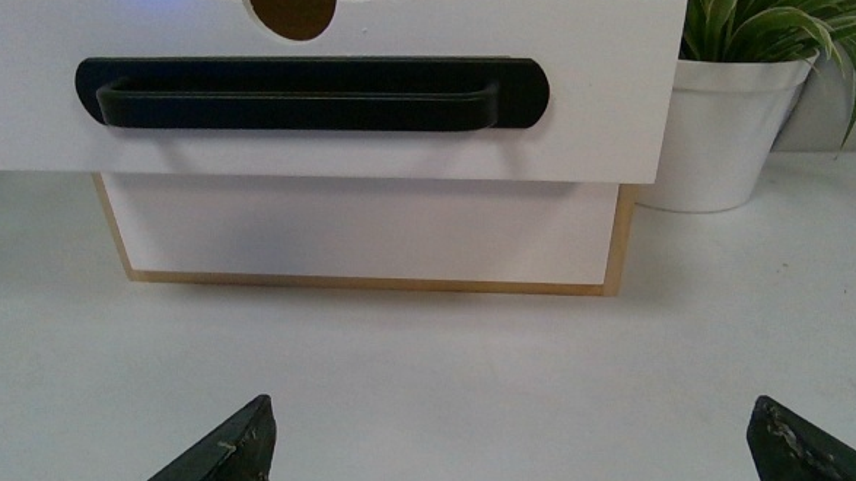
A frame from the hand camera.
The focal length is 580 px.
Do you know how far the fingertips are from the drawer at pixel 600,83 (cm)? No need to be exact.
19 cm
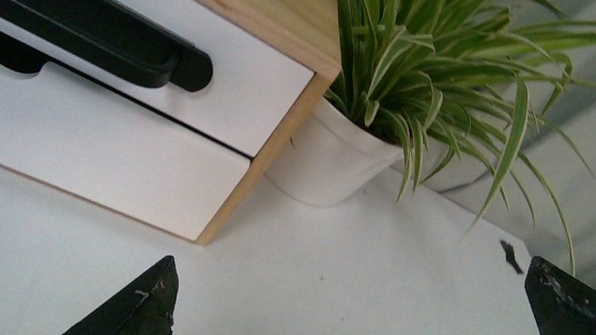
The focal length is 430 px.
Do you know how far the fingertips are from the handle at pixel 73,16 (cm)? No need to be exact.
20 cm
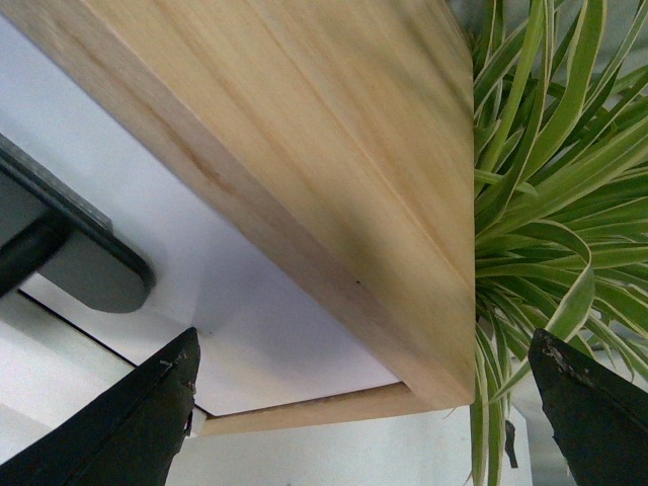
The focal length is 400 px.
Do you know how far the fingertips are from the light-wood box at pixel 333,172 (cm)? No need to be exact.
4 cm
